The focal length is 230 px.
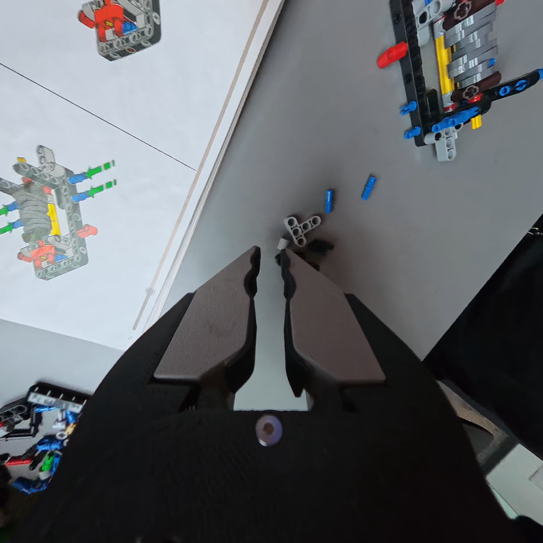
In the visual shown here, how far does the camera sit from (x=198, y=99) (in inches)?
5.03

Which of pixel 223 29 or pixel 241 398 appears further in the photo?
pixel 241 398

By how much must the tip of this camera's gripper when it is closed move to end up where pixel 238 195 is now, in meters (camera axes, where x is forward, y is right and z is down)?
(0.003, -0.022, -0.037)

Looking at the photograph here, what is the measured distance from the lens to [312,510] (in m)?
0.040

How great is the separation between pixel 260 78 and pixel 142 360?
162mm

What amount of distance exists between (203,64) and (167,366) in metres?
0.149

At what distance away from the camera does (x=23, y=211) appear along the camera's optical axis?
132 millimetres

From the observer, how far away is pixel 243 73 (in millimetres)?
123

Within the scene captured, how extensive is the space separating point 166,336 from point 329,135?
15.7cm

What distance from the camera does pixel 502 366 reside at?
0.889 ft

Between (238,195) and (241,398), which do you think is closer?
(238,195)

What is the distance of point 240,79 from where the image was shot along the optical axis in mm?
124

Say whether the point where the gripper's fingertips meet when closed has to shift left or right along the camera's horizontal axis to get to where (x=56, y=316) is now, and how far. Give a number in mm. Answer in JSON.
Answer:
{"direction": "left", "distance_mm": 145}

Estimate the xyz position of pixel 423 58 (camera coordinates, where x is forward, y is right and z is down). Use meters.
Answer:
(0.152, 0.101, -0.142)

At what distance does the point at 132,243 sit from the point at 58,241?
0.041m

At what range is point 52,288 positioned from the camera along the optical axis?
5.82 inches

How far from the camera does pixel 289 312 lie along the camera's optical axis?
8.7 centimetres

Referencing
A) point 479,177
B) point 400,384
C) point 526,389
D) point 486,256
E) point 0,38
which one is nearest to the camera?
point 400,384

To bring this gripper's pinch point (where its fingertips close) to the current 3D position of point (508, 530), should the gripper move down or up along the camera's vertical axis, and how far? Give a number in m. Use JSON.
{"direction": "down", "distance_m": 0.061}

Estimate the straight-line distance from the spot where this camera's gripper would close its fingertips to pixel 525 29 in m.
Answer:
0.236

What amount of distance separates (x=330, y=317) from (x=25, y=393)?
229 mm

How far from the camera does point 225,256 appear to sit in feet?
0.545

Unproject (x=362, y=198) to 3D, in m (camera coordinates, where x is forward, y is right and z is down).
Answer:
(0.171, 0.068, -0.055)

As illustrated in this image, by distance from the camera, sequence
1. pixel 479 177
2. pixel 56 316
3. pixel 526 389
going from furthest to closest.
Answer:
pixel 526 389
pixel 479 177
pixel 56 316

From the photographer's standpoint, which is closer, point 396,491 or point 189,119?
point 396,491

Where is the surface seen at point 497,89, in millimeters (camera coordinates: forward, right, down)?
(143, 142, -114)

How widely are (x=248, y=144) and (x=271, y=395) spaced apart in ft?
0.688
